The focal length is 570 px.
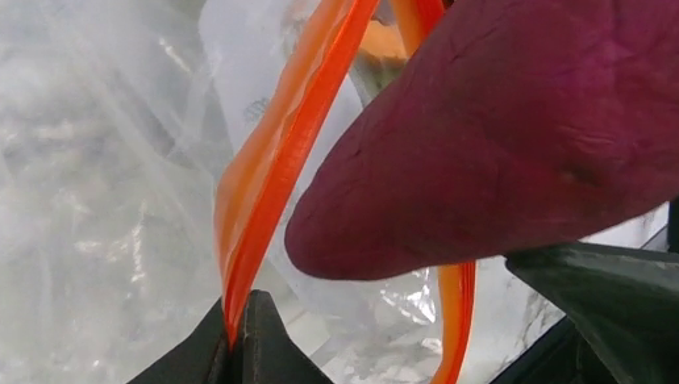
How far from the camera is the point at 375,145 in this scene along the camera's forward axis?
0.11m

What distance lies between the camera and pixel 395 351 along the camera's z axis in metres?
0.43

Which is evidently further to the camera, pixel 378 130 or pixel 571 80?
pixel 378 130

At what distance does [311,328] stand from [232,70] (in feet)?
0.60

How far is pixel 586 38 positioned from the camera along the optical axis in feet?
0.24

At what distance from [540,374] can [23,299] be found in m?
0.43

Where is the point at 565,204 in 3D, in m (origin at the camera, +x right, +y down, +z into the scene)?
(0.032, 0.002, 0.086)

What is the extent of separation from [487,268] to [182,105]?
295 mm

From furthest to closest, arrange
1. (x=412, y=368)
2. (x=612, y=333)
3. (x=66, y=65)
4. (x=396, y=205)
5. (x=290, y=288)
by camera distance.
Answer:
(x=412, y=368) > (x=290, y=288) > (x=66, y=65) > (x=612, y=333) > (x=396, y=205)

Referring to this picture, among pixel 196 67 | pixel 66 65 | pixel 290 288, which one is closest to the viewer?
pixel 66 65

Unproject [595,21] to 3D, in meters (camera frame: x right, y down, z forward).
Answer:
(0.030, -0.020, 0.074)

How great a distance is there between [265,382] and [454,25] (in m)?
0.06

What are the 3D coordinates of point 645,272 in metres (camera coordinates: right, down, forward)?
(0.054, 0.015, 0.106)

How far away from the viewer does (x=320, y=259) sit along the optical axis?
0.444 ft

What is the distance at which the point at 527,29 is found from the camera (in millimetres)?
79

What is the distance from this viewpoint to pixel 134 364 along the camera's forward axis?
1.050ft

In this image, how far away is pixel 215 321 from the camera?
11.6 centimetres

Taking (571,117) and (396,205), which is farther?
(396,205)

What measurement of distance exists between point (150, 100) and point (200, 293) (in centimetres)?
12.5

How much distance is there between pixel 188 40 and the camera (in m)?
0.36

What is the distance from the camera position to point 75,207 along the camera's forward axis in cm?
31.5

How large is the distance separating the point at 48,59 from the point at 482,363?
39.9 cm
